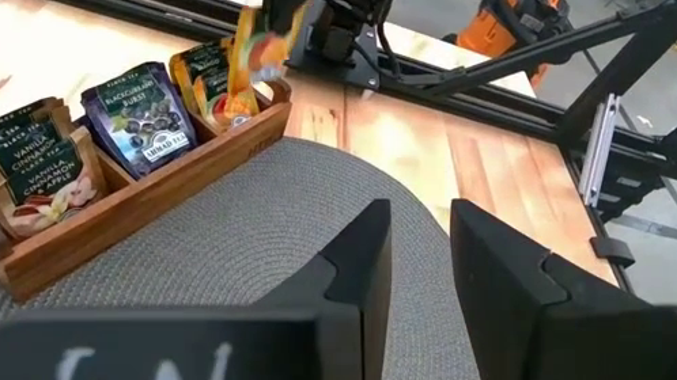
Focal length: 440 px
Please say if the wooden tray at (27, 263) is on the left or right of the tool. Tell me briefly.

Left, I think.

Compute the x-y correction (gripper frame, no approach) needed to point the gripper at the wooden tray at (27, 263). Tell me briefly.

Shift 21.6 centimeters to the left and 9.6 centimeters down.

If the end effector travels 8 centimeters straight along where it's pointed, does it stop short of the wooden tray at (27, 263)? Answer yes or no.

yes

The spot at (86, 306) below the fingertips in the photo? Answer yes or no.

Yes.

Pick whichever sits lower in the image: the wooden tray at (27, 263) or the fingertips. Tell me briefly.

The wooden tray at (27, 263) is lower in the image.

